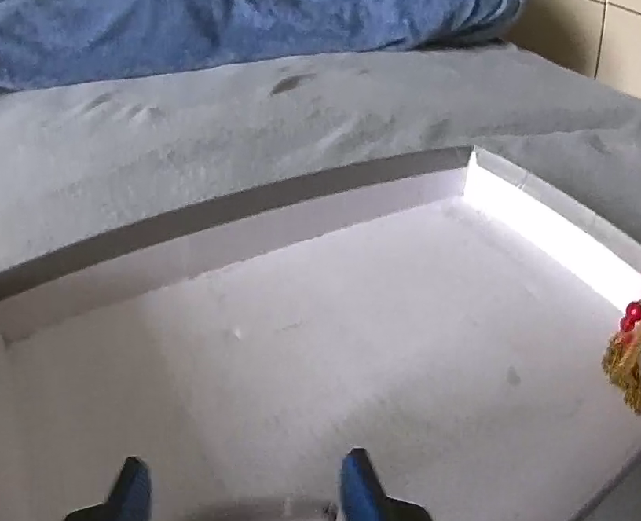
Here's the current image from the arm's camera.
Where in the image do you see the shallow white tray, and how far from the camera (in cm)? (105, 267), 20.1 cm
